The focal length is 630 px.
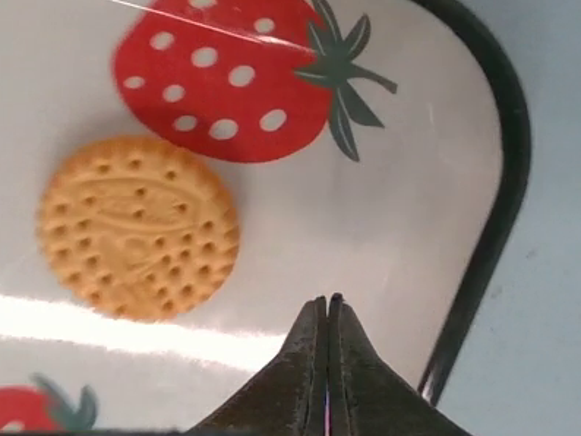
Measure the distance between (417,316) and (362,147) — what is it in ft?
0.18

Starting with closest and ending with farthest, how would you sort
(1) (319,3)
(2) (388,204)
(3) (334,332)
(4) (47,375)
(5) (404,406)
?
(5) (404,406), (3) (334,332), (1) (319,3), (2) (388,204), (4) (47,375)

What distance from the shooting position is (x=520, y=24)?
14.9 cm

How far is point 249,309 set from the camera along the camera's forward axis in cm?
17.7

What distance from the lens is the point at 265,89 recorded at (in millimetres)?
152

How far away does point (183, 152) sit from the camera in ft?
0.50

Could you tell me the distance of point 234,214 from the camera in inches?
6.20

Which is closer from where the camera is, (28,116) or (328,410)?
(328,410)

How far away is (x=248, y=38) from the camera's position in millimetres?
147

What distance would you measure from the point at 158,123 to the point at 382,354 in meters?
0.09

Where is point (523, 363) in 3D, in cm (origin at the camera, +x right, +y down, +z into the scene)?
(7.1, 4.4, 18.5)

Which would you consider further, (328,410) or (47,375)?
(47,375)

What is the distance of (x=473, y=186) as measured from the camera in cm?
16.4

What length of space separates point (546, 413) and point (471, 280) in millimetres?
57

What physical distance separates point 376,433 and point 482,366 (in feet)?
0.40

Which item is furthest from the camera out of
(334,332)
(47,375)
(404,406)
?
(47,375)

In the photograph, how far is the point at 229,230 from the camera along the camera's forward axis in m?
0.16

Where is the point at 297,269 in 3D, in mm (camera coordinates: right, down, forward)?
(2, 14, 171)

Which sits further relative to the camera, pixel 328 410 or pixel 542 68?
pixel 542 68

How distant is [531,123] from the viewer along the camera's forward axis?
158mm

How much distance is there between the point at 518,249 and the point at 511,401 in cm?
5.3

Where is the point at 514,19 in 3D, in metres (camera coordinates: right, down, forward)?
(0.054, -0.047, 0.149)

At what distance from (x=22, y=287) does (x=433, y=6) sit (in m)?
0.13
